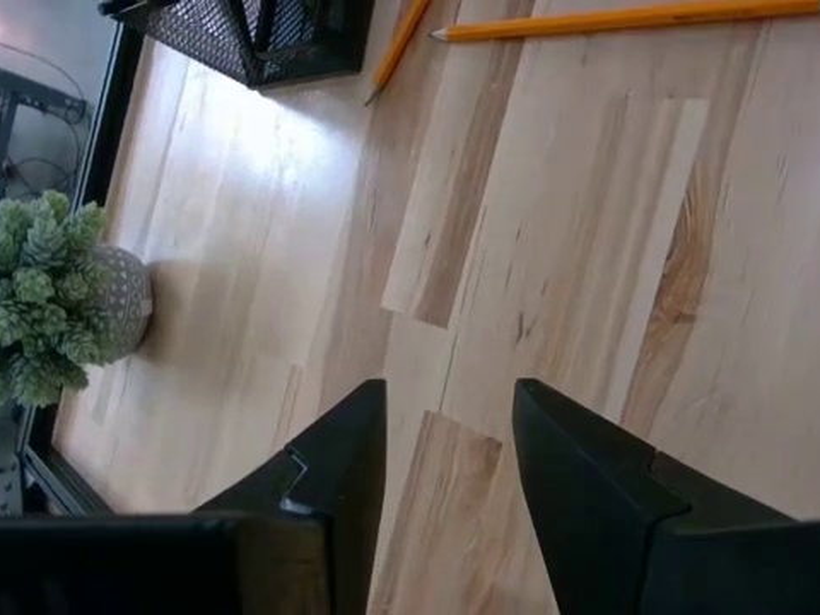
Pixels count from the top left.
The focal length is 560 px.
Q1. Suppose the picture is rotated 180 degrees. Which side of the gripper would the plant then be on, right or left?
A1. Right

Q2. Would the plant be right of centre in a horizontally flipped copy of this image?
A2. Yes

